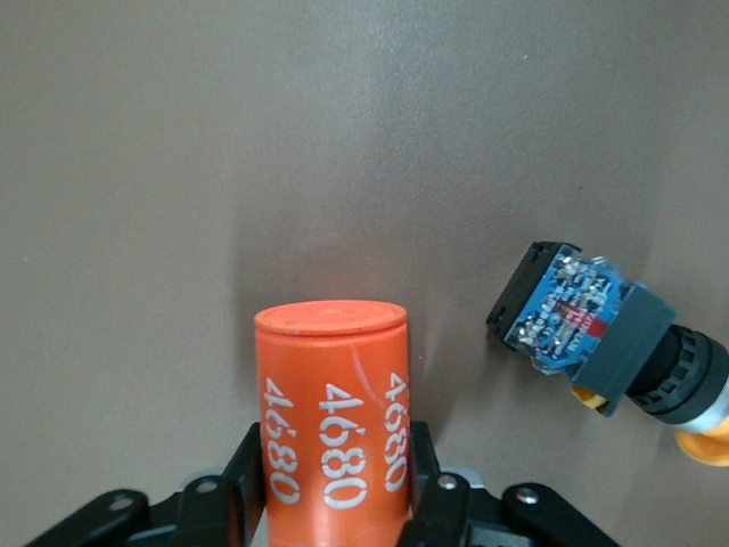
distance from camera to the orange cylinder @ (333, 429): 119 mm
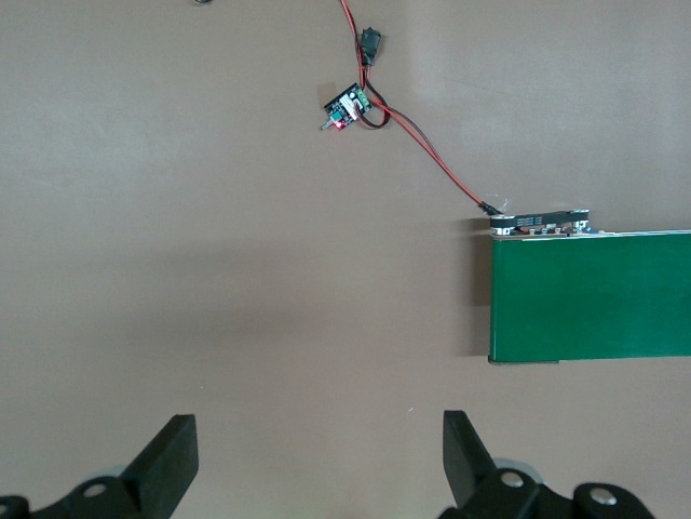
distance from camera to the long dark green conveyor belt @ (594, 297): 481 mm
